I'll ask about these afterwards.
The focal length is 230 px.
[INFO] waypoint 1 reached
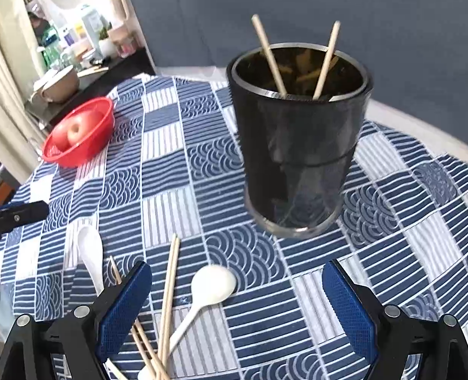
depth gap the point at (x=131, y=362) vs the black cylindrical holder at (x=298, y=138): 0.039m.
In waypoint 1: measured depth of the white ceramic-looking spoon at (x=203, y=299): 0.204m.
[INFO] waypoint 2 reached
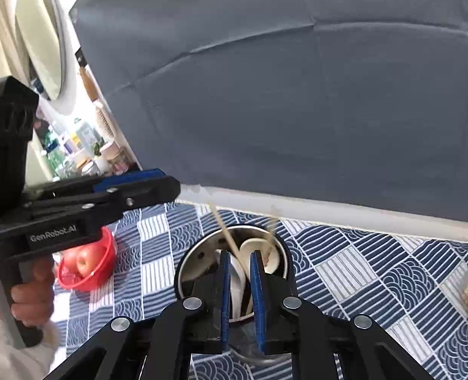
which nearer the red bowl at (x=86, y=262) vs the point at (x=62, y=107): The red bowl at (x=86, y=262).
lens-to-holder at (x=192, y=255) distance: 0.219m.
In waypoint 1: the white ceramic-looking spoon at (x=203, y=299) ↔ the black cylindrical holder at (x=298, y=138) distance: 0.166m.
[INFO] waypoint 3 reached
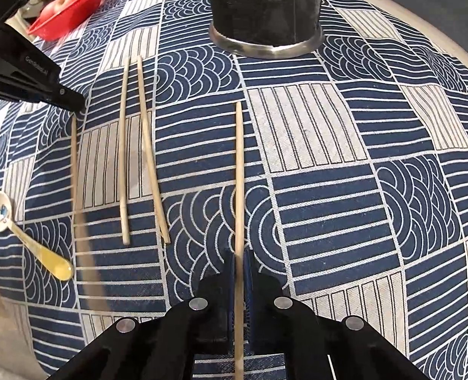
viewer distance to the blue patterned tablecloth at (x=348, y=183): 0.137m.
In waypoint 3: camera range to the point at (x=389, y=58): 0.174m.
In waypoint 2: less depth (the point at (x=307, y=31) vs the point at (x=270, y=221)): The point at (x=307, y=31).
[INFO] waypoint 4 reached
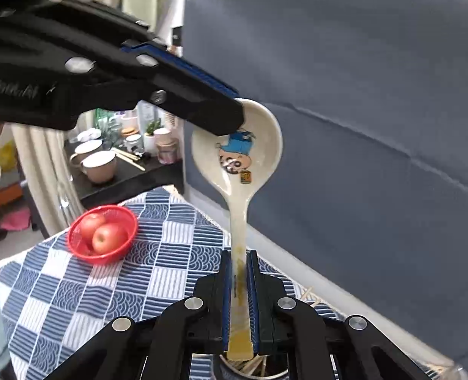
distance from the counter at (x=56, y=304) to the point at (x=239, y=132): 0.506m.
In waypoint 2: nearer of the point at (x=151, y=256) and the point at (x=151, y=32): The point at (x=151, y=32).
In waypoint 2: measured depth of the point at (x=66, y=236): 0.091m.
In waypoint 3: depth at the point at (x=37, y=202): 0.157m.
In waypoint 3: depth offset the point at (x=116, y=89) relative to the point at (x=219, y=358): 0.078m.
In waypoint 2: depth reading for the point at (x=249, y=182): 0.496m.
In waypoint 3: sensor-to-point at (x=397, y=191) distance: 0.132m.
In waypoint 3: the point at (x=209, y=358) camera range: 0.110m.
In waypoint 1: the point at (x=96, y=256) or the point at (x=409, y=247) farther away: The point at (x=96, y=256).
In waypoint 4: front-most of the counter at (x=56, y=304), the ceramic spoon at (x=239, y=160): The ceramic spoon.
